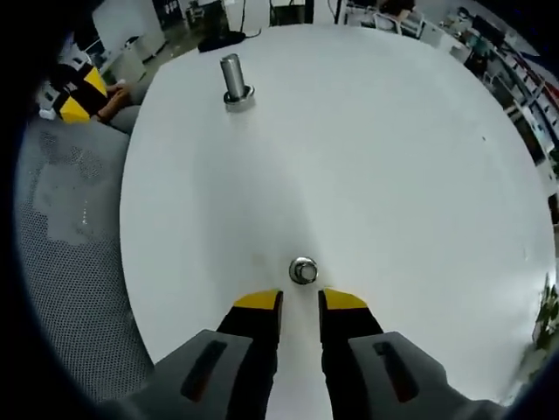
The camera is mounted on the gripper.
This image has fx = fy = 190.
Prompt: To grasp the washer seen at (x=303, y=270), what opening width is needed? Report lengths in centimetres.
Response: 2.1 cm.

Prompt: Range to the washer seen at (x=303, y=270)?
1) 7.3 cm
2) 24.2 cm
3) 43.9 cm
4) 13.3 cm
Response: 4

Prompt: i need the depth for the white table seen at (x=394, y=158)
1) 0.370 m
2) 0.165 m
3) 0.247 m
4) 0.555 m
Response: 2

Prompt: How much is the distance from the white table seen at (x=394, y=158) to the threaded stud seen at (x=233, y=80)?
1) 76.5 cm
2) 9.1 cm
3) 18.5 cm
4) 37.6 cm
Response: 3

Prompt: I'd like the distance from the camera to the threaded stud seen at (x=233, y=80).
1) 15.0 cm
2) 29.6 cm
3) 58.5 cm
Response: 1

